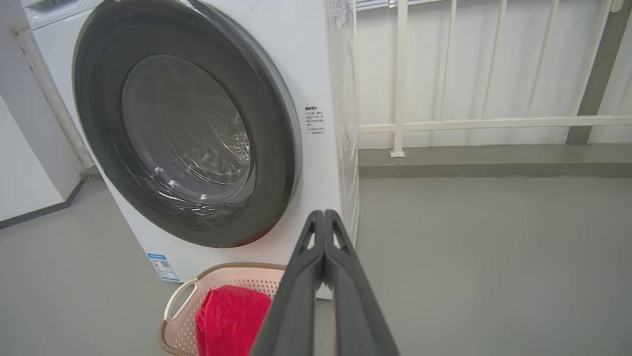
Along the camera's viewing axis, the white railing at 445,123 is 130 cm out.
Depth-wise, of the point at 280,27 and the point at 63,235, the nearer is the point at 280,27.
From the lens, the point at 488,106 is about 121 cm away.
From the viewpoint of this photo, the point at 294,113 is 43 cm away.
Along the camera's viewing axis, the point at 427,91 is 132 cm out.
Seen from the camera, the point at 362,35 lies at a depth of 126 cm.
